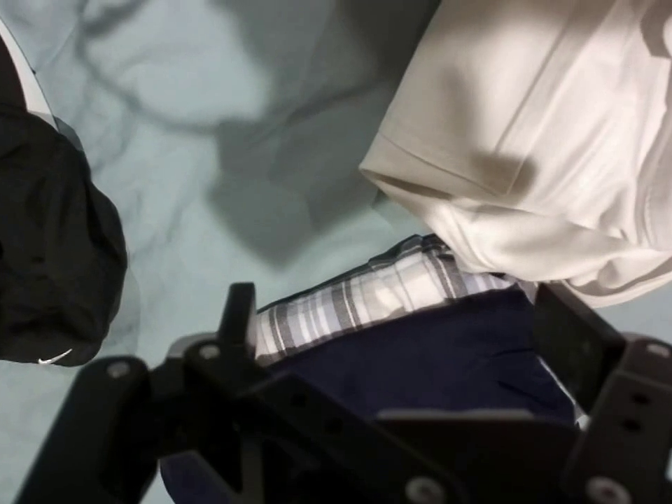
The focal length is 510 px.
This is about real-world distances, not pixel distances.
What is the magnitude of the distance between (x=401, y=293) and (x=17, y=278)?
0.847 feet

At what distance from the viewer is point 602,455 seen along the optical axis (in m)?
0.079

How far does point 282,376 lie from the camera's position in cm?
9.9

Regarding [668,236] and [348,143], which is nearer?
[668,236]

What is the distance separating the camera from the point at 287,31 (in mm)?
310

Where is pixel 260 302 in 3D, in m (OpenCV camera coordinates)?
(-0.055, 0.037, 0.367)

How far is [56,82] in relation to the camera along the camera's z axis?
0.322 m

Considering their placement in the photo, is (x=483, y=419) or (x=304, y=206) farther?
(x=304, y=206)

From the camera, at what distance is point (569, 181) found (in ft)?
0.790

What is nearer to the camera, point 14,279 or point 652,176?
point 652,176

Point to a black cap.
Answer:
[12, 239]

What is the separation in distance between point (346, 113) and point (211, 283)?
0.500 ft

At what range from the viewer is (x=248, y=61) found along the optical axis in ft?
1.039

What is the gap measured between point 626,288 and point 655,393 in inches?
7.96

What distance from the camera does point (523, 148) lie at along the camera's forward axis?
0.787 ft

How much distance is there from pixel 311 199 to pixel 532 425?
0.260 m

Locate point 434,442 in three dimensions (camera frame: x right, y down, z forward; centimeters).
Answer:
(1.7, 3.4, 9.2)

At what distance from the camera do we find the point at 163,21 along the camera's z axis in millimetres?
309
